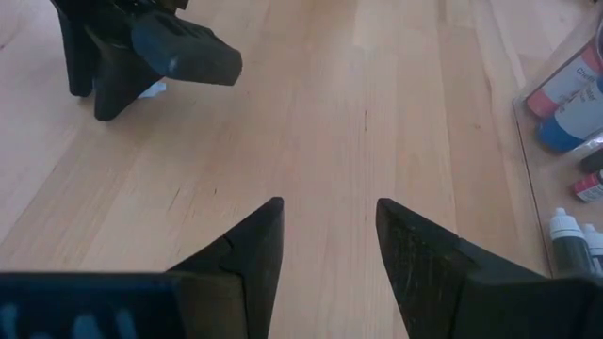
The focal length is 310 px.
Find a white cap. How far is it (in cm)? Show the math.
Pixel: (563, 225)
Edge pixels: (565, 212), (567, 237)
Size in pixels = sqrt((567 - 565)^2 + (237 - 212)^2) = 25 px
Real size: about 1.7 cm
Depth = focal length * real size / size in pixels = 310 * 1.7 / 25 = 21.1 cm
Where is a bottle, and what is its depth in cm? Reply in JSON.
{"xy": [570, 246], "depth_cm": 20.2}
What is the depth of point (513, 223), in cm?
22.6
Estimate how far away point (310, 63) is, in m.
0.282
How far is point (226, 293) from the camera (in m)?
0.048
